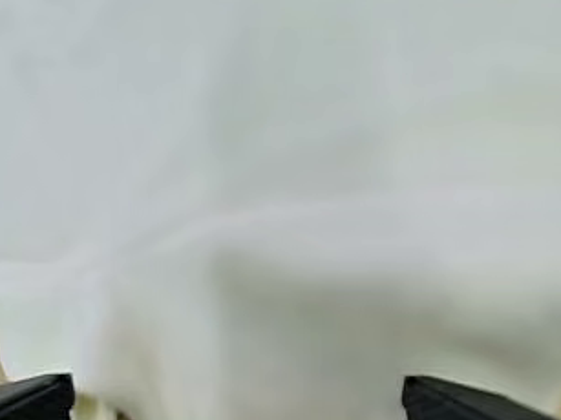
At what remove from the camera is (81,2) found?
0.221 m

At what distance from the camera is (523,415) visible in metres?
0.071

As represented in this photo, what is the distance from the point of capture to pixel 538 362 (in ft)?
0.353

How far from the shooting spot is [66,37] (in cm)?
21.7

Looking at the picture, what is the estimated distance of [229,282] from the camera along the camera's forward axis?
135 mm

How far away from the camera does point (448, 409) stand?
0.080 metres
